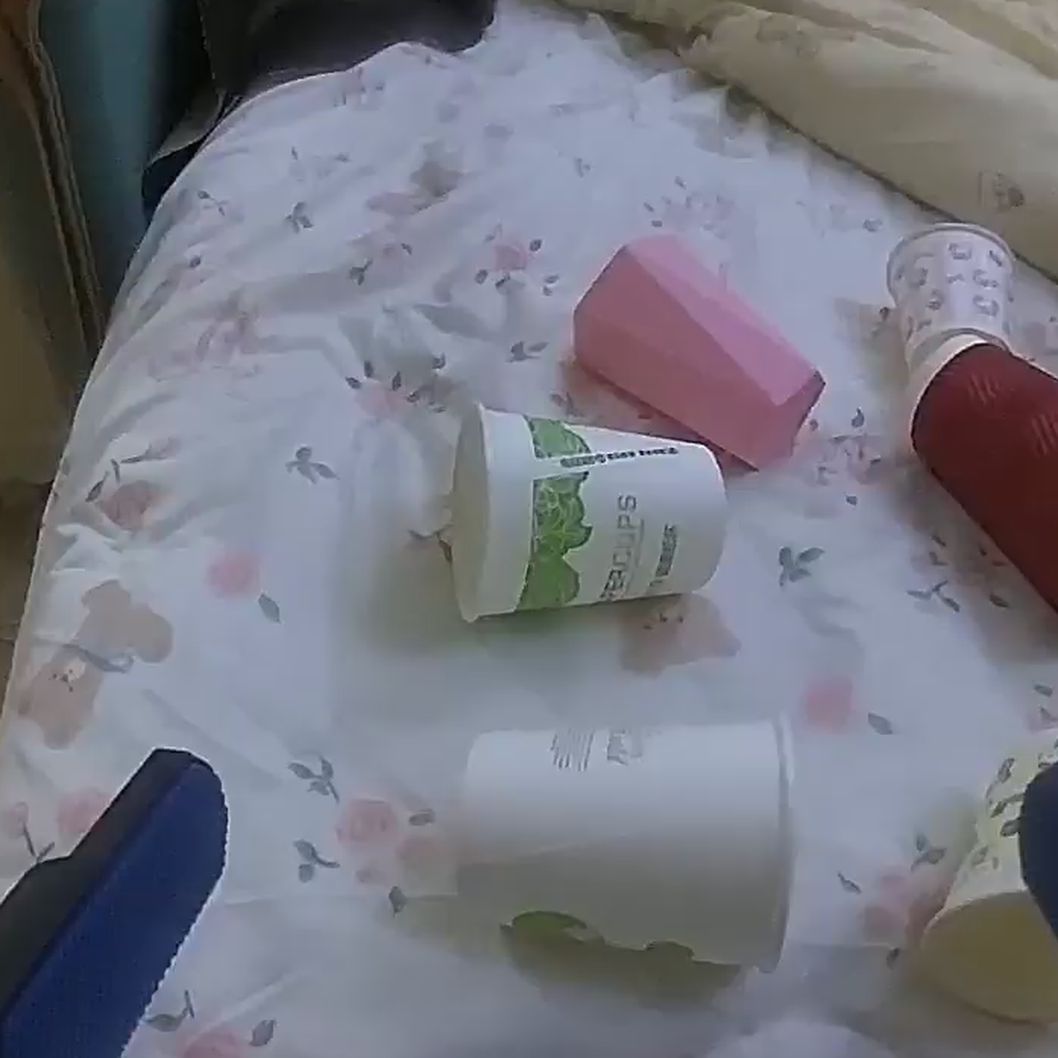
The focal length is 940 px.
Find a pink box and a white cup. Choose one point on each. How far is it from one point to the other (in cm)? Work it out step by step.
Pink box: at (659, 325), depth ≈ 37.5 cm
White cup: at (642, 838), depth ≈ 21.1 cm
Gap across the image ≈ 15.0 cm
Depth gap = 37.5 - 21.1 = 16.4 cm
Distance = √(gap across the image² + depth gap²) = √(15.0² + 16.4²) = 22.2 cm
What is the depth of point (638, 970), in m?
0.238
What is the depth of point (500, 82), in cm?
61.5
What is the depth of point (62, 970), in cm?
6.8
